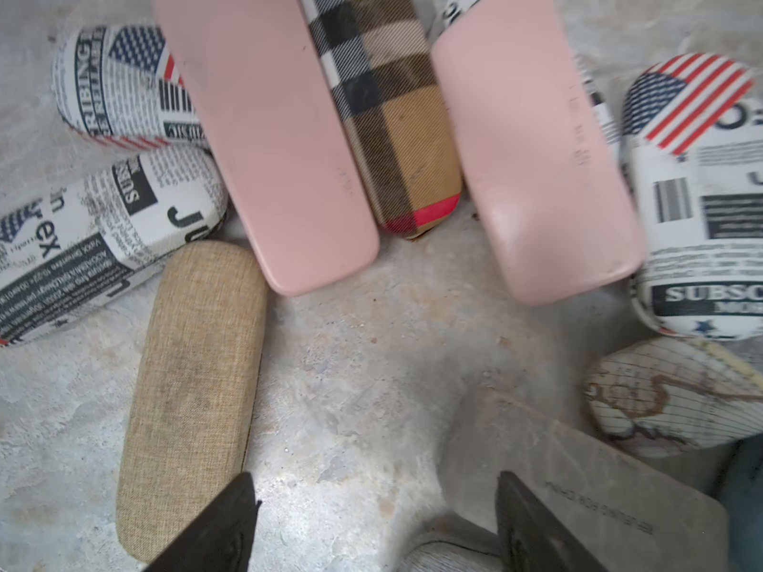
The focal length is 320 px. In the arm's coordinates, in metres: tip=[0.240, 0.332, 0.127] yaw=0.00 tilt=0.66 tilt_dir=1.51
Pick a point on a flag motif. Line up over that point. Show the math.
Flag motif: at (682, 94)
Spot straight below the gripper: (364, 424)
Error right in the picture ≈ 0.178 m
Error up in the picture ≈ 0.179 m
Picture right, in the arm's axes = (cos(yaw), sin(yaw)) = (cos(0.00), sin(0.00)) = (1.000, 0.000)
Picture up, in the arm's axes = (-sin(yaw), cos(yaw)) = (0.000, 1.000)
Move = error right · picture right + error up · picture up = 0.178 · (1.000, 0.000) + 0.179 · (0.000, 1.000) = (0.178, 0.179) m
Goal = tip + move = (0.240, 0.332) + (0.178, 0.179) = (0.418, 0.511) m
Distance to move = √(0.178² + 0.179²) = 0.252 m
Lined up to begin with (within 0.02 m)? 0.252 ≥ 0.02, so no
